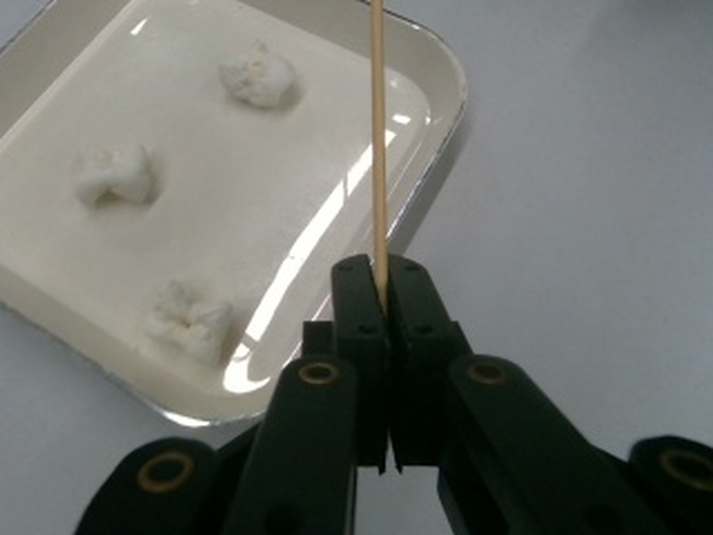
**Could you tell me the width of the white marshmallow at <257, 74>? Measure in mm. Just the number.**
22

